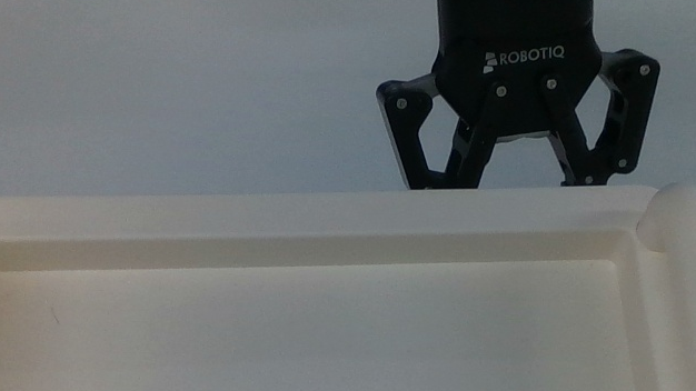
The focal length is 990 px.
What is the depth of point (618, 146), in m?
0.503
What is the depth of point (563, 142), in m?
0.496
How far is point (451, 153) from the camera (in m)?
0.512
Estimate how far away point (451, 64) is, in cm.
47.5
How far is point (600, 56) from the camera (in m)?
0.487
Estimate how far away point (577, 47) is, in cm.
48.1
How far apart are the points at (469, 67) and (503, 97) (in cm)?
2.2
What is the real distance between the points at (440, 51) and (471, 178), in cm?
6.4
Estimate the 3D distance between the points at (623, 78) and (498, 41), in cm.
7.1
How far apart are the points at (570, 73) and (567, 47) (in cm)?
1.3
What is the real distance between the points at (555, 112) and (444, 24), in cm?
6.9
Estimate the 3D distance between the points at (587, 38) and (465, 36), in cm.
6.5
